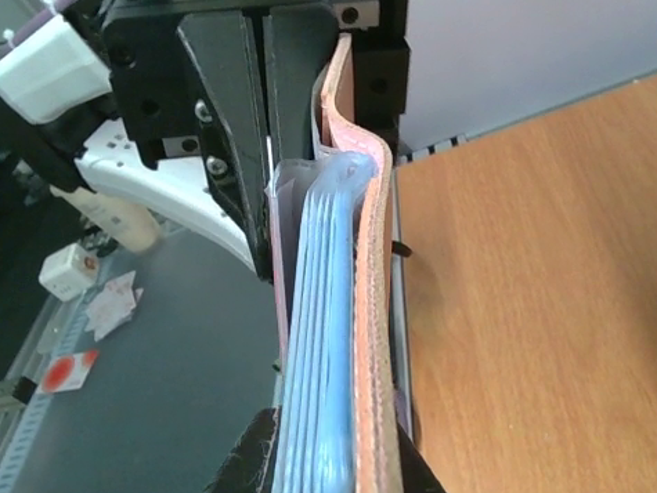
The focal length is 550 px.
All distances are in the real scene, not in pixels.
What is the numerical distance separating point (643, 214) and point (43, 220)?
12.123 feet

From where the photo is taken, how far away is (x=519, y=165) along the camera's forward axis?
1.890 ft

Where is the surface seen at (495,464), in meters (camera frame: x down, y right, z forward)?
(0.154, 0.118, 0.385)

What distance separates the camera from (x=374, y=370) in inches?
2.45

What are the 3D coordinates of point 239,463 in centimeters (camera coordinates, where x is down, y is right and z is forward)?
(2.8, -1.2, 7.1)

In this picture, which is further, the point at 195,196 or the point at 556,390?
the point at 195,196

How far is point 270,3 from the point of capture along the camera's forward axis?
0.529ft

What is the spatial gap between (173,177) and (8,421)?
18.29 inches

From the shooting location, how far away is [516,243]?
50.8 cm

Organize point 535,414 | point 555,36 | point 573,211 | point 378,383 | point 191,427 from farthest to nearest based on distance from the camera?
point 555,36 > point 191,427 > point 573,211 > point 535,414 > point 378,383

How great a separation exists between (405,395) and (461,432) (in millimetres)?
58

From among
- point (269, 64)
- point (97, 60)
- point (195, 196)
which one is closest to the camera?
point (269, 64)

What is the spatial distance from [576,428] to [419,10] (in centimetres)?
46.6

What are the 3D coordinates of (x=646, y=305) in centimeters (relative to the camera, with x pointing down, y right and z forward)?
(4.5, 24.0, 41.1)

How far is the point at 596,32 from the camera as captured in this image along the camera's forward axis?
2.036 ft

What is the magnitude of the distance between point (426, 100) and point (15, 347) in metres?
2.538

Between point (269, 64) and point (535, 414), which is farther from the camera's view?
point (535, 414)

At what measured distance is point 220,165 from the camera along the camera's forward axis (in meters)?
0.179

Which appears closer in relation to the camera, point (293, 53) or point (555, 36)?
point (293, 53)

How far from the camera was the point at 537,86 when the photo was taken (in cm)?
67.2

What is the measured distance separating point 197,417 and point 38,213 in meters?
3.584

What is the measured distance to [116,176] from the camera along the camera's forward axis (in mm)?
461

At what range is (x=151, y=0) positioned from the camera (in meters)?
0.170
